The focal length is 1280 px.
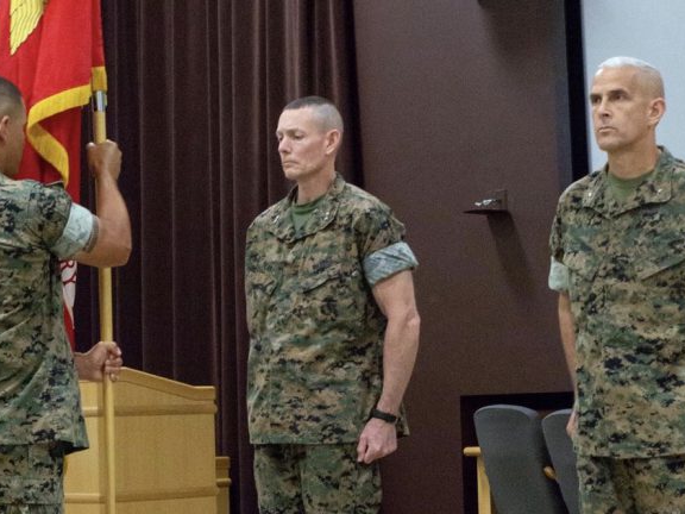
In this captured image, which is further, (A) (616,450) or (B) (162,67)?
(B) (162,67)

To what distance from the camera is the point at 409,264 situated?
331 cm

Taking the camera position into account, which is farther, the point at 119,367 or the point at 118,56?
the point at 118,56

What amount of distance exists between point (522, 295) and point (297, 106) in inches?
72.4

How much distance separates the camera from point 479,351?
5221 millimetres

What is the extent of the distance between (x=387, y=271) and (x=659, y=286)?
2.41 feet

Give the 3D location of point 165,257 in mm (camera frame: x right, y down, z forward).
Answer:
(-897, 3, 6515)

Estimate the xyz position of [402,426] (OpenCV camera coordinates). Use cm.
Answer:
(15, 44, 331)

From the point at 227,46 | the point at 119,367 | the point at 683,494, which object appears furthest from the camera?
the point at 227,46

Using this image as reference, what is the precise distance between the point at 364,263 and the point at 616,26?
6.87 feet

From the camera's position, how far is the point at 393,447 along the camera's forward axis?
127 inches

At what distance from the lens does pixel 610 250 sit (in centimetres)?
291

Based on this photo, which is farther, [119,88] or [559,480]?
[119,88]

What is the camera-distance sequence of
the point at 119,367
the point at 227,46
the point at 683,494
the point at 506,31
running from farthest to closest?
the point at 227,46
the point at 506,31
the point at 119,367
the point at 683,494

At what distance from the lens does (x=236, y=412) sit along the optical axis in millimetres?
5970

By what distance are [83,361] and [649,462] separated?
1.64 m

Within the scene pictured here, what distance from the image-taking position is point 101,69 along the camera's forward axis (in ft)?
13.6

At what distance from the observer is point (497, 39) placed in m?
5.25

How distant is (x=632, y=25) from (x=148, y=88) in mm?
2725

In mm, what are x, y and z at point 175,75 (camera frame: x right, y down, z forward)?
(-846, -918, 6496)

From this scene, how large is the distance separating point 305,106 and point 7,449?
1.30 meters

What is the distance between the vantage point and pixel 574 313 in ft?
9.81

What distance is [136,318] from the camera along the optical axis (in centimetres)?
660
